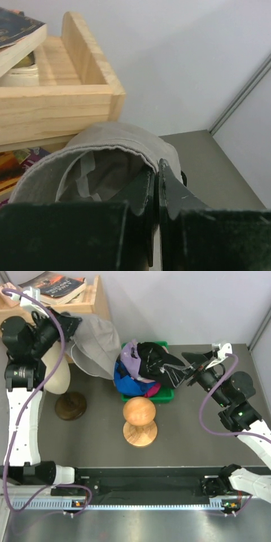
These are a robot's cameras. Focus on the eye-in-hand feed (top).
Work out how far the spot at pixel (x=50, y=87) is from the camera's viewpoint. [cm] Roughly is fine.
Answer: 20
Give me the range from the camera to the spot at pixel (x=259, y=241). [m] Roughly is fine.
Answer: 0.03
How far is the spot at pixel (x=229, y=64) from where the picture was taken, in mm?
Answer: 760
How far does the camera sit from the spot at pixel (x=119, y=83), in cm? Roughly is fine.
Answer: 24
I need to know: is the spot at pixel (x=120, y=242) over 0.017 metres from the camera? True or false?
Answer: true
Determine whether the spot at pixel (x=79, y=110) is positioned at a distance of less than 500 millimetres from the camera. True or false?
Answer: true
